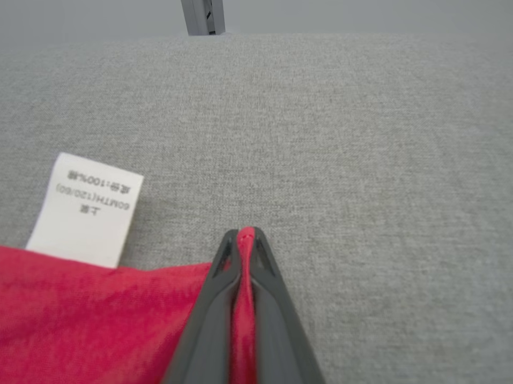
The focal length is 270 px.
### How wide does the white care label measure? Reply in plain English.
To fit around the white care label, the fingers should spread 0.026 metres.

